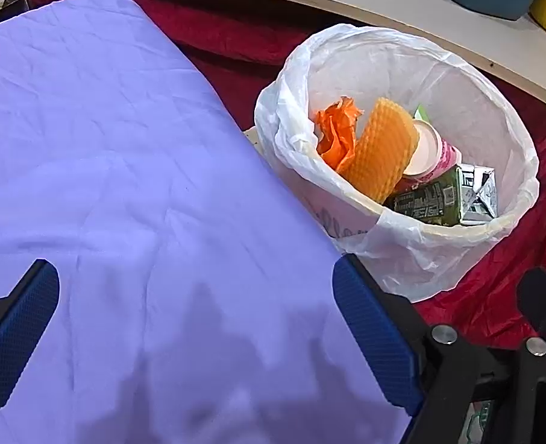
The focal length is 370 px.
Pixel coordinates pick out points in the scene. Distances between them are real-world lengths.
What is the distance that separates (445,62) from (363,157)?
0.583 feet

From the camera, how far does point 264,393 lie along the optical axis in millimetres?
196

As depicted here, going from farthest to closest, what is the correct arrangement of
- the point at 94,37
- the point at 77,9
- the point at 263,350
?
1. the point at 77,9
2. the point at 94,37
3. the point at 263,350

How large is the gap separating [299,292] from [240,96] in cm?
50.1

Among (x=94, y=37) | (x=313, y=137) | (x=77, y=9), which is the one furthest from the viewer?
(x=77, y=9)

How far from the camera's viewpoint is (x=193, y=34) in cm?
56.9

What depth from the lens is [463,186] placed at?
0.25m

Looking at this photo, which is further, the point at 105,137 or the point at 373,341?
the point at 105,137

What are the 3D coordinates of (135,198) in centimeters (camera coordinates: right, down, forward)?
(-9.9, -1.6, 25.6)

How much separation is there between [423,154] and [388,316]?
0.789ft

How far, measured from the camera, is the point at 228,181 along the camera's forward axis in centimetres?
27.5

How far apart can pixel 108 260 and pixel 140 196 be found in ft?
0.18

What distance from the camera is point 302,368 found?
207mm

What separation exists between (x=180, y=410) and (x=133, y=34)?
40.1 centimetres

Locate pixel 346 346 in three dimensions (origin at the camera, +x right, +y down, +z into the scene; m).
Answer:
(0.048, 0.077, 0.218)

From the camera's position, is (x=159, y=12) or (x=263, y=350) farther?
(x=159, y=12)

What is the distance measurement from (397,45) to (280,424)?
370 millimetres

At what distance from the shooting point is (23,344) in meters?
0.08

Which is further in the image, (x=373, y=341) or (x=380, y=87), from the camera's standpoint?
(x=380, y=87)

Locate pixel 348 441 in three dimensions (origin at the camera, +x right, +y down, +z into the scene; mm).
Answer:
(49, 127, 185)

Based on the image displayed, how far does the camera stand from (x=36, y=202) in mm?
240

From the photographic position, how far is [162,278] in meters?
0.23

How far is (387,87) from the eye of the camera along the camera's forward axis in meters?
0.40
